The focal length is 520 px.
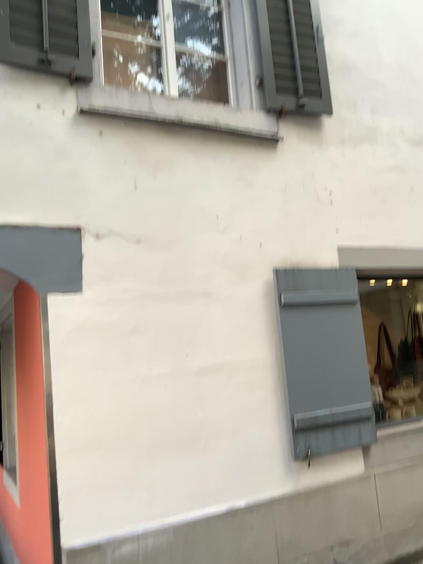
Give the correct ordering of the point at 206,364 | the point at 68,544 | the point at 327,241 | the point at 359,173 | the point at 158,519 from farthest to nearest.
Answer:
the point at 359,173 → the point at 327,241 → the point at 206,364 → the point at 158,519 → the point at 68,544

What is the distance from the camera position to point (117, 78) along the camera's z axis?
3540 millimetres

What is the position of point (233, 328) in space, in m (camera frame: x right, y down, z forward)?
(0.14, 0.29, 3.26)

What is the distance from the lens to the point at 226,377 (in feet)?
10.4

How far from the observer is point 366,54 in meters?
4.25

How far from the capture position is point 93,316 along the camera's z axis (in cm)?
289

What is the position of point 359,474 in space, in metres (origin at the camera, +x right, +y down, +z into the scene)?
(0.99, 1.29, 3.47)

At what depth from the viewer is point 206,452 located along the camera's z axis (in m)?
3.03

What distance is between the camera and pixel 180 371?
3052mm

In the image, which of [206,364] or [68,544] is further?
[206,364]

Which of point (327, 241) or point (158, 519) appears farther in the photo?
point (327, 241)

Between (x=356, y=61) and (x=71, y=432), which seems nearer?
(x=71, y=432)

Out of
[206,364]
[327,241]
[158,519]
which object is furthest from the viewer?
[327,241]

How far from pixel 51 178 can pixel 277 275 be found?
1.51 meters

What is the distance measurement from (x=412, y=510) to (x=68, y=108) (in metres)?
3.50

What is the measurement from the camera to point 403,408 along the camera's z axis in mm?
4498

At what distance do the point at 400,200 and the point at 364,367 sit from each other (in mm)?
1424

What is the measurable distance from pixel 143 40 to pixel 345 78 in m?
1.61

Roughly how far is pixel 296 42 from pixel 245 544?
342 cm

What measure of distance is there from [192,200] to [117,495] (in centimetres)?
177

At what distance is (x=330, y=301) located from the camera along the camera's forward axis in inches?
139

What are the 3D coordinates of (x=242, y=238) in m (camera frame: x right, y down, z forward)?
(0.21, -0.28, 3.39)

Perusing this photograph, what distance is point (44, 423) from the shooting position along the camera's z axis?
9.20 feet
